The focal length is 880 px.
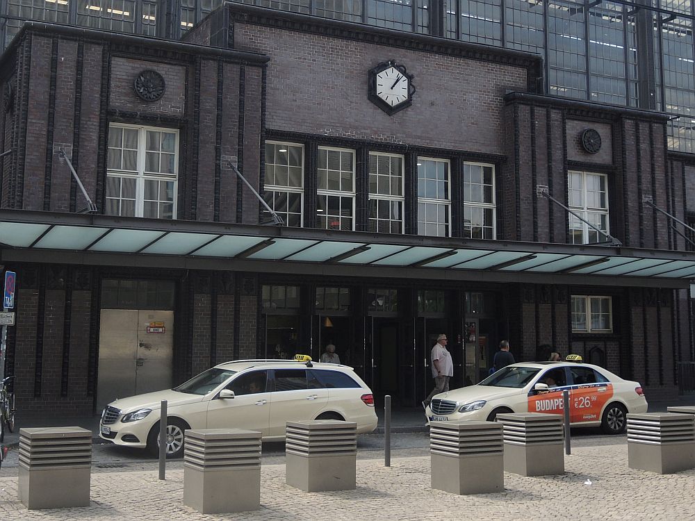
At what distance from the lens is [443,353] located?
1952 centimetres

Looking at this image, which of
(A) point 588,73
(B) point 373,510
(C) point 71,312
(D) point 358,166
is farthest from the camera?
(A) point 588,73

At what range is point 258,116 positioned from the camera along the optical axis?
21109 mm

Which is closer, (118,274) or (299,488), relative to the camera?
(299,488)

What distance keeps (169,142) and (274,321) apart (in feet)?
16.5

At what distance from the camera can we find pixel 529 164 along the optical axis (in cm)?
2445

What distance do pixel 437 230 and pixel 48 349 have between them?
10538 mm

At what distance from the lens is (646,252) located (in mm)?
21234

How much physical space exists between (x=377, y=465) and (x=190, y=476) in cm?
399

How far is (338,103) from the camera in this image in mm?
22625

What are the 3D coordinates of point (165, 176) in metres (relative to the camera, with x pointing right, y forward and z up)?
(-4.27, 20.72, 1.97)

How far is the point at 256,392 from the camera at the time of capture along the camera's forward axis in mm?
14750

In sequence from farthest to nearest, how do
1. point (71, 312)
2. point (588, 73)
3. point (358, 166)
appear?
point (588, 73) > point (358, 166) > point (71, 312)

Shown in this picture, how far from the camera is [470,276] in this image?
2202 cm

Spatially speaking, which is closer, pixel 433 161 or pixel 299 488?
pixel 299 488

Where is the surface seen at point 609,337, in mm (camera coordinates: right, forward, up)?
(7581, 25469, -2239)

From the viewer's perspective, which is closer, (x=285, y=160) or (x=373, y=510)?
(x=373, y=510)

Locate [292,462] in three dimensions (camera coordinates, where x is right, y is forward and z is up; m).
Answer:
(-0.68, 10.86, -2.49)

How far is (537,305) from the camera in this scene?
24.0 metres

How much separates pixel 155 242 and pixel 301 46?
7402mm

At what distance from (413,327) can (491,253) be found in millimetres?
4060

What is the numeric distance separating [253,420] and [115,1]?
20.4 metres

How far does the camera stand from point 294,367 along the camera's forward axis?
15273 mm
